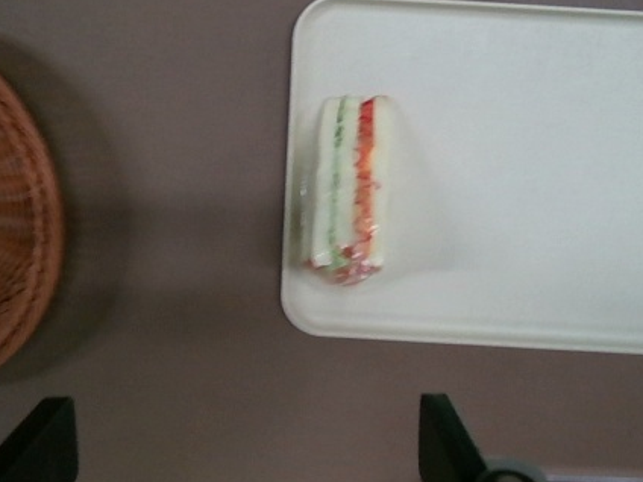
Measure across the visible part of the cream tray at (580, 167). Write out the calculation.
Physical size ≈ 27.2 cm
Edge pixels: (529, 347), (549, 8)
Apparent size = sqrt((549 - 529)^2 + (347 - 8)^2) = 340 px
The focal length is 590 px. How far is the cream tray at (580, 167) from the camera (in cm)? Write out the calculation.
Depth = focal length * physical size / apparent size = 590 * 27.2 / 340 = 47.2 cm
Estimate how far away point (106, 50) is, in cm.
45.8
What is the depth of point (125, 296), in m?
0.493
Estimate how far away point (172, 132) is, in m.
0.469
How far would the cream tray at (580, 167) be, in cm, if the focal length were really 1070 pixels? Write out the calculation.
Depth = focal length * physical size / apparent size = 1070 * 27.2 / 340 = 85.6 cm
